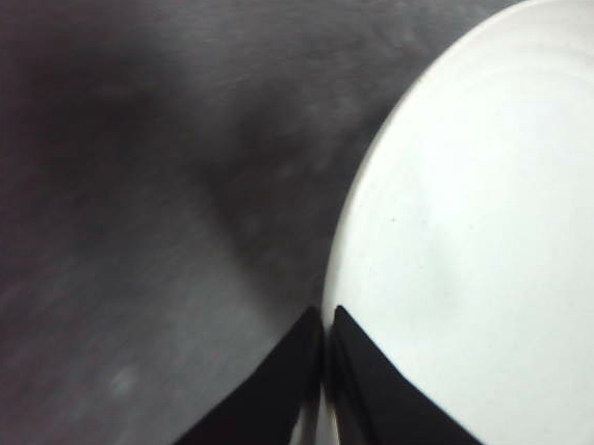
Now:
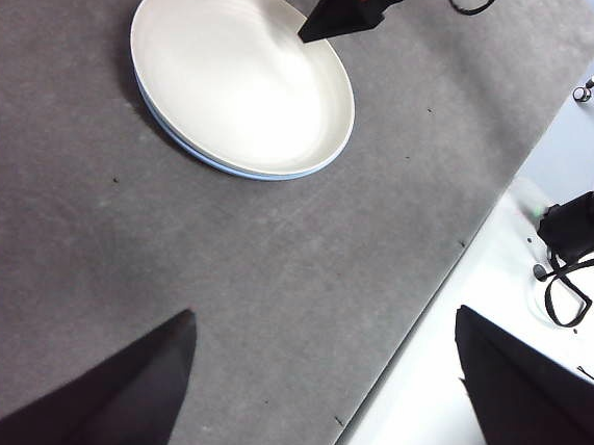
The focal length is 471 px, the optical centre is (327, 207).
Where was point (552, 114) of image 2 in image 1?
out of view
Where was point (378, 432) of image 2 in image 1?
out of view
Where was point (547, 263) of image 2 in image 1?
out of view
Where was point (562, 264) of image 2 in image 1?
out of view
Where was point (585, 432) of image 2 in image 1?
on the gripper
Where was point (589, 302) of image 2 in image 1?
out of view
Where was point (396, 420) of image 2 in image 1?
out of view
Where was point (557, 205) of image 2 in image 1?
out of view
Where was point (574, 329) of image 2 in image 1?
out of view
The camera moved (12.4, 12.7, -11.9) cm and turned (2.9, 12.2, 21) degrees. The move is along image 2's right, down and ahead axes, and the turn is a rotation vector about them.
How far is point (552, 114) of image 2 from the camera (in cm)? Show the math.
In image 1: out of view, so can't triangulate
Depth ≈ 66.0 cm
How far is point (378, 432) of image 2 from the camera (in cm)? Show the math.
In image 1: out of view, so can't triangulate
Depth ≈ 37.0 cm
